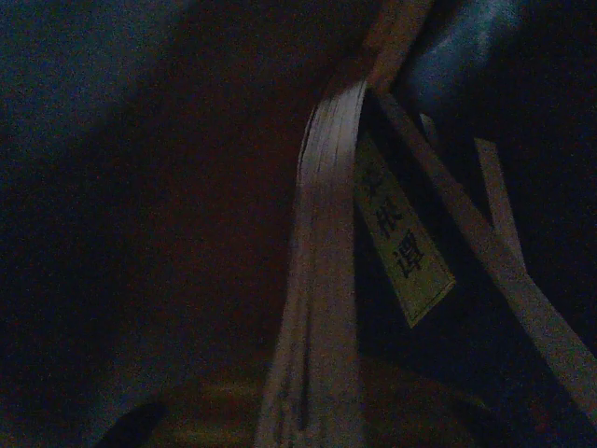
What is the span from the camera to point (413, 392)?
67 mm

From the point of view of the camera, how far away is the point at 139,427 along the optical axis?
58 millimetres

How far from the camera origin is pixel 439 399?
2.50 inches

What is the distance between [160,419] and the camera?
0.195 ft

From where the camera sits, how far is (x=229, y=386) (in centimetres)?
7.1

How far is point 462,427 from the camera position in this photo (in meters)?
0.056

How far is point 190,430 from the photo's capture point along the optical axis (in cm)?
5.8
